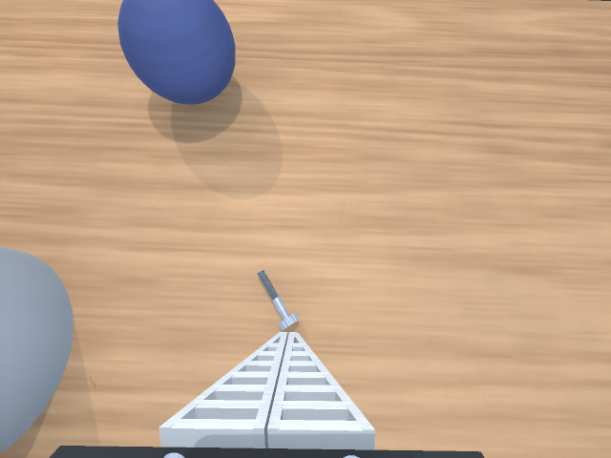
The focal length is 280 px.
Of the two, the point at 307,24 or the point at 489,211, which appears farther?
the point at 307,24

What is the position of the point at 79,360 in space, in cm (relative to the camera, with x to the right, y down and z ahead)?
(-10.5, 6.1, 12.9)

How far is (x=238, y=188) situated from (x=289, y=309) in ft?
0.237

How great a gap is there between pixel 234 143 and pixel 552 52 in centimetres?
22.3

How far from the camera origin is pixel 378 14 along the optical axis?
0.648 ft

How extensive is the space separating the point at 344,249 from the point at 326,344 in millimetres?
48

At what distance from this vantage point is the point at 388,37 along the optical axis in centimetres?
19.1

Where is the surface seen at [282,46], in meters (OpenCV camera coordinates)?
(-0.016, -0.124, 0.188)

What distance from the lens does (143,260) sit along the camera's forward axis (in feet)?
0.471

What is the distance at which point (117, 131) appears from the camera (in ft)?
0.547

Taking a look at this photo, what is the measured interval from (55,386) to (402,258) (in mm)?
174

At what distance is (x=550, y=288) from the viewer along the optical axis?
0.464 feet

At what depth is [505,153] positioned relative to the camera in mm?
165

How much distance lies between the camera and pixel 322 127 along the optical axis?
169mm

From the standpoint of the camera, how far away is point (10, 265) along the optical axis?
0.392 feet

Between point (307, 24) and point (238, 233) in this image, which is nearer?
point (238, 233)
